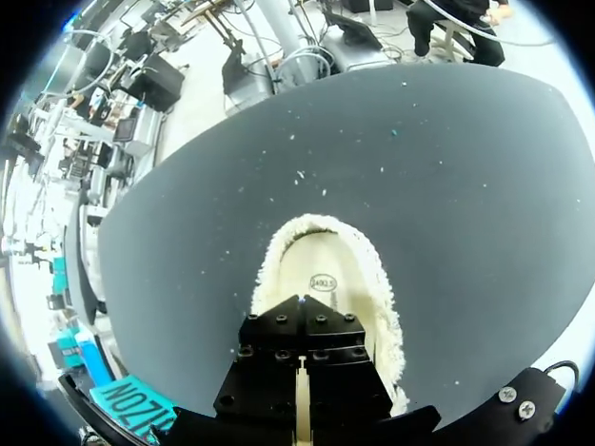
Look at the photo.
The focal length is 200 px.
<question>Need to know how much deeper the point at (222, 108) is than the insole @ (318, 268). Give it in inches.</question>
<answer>Approx. 42.6 inches</answer>
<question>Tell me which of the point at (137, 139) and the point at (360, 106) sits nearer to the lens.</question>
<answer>The point at (360, 106)</answer>
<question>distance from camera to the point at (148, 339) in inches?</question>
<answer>Approx. 8.7 inches</answer>
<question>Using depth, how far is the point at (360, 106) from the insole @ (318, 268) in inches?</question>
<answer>Approx. 5.6 inches</answer>
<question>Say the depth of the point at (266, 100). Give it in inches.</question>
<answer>Approx. 7.3 inches</answer>
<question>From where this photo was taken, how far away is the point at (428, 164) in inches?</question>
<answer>Approx. 5.1 inches</answer>
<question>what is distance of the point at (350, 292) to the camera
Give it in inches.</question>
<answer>Approx. 4.3 inches</answer>
